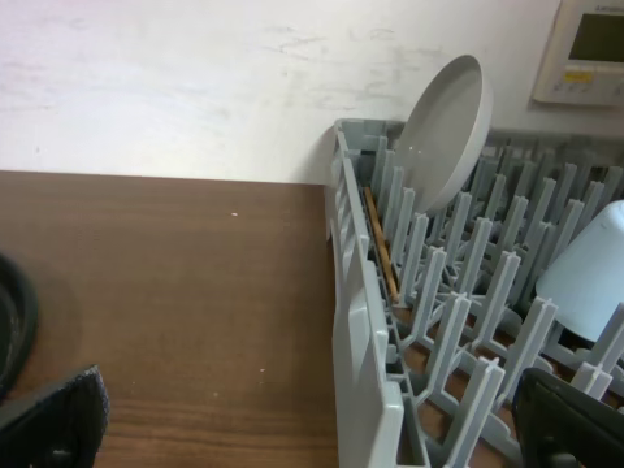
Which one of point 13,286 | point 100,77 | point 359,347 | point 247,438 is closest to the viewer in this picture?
point 359,347

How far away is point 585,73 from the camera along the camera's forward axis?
1.790 ft

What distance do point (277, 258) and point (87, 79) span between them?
35.5cm

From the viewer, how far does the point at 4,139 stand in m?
0.575

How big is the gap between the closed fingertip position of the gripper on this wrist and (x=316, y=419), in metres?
0.207

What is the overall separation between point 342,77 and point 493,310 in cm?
36.4

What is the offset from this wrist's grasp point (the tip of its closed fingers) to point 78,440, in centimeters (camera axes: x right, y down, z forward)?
(-4.5, 0.7, -1.1)

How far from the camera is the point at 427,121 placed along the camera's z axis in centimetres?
50.4

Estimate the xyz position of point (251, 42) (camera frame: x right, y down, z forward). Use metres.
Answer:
(-0.076, -0.241, 0.527)

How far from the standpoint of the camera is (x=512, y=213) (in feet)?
1.341

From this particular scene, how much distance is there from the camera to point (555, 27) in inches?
20.48

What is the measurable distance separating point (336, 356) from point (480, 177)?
13.57 inches

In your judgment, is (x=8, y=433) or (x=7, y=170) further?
(x=7, y=170)

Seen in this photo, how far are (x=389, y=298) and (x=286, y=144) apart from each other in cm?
30.4

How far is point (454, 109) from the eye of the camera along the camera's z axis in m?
0.440

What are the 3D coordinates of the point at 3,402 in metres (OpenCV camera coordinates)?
(-0.206, 0.112, 0.275)

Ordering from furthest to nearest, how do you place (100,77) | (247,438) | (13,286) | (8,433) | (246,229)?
(100,77) → (246,229) → (13,286) → (247,438) → (8,433)

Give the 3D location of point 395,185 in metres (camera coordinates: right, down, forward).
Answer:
(0.088, -0.051, 0.445)

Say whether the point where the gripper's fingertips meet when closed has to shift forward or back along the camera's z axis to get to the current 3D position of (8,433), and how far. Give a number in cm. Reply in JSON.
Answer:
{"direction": "back", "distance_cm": 3.1}

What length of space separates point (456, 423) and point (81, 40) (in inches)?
22.87

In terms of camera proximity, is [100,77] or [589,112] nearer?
[100,77]

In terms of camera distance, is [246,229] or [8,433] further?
[246,229]

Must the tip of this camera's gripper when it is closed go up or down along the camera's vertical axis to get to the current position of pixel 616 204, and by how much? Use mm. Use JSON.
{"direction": "up", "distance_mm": 55}

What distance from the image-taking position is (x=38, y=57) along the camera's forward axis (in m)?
0.526

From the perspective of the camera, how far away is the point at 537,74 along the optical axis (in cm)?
55.6

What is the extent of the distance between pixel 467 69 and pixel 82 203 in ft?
1.565

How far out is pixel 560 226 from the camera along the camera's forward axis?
0.403 m
